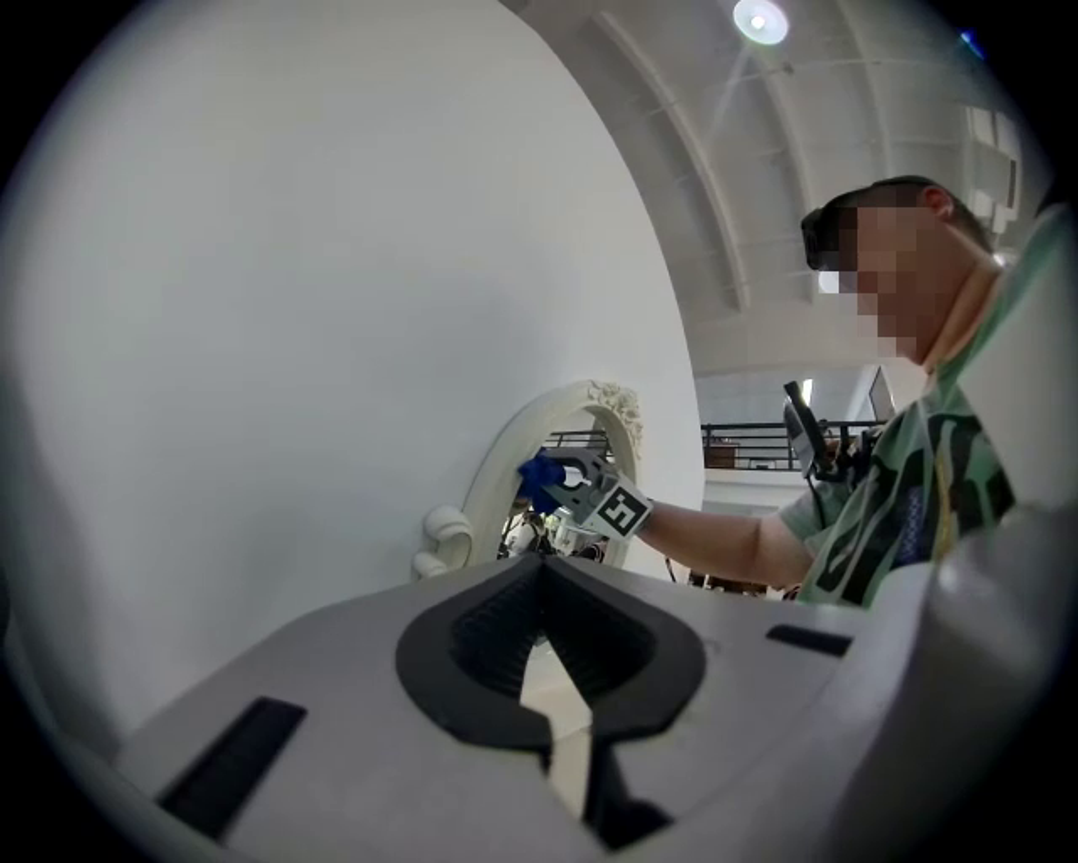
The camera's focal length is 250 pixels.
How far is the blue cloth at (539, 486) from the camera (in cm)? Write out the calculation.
True size ~ 7.4 cm
Edges: (529, 498), (559, 464)
Size in the image = sqrt((559 - 529)**2 + (498 - 464)**2) = 45 px
Distance from the camera = focal length * true size / size in the image = 250 * 7.4 / 45 = 41.1 cm
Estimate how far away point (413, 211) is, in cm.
28.4
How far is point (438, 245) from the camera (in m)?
0.32
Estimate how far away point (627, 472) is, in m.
0.67
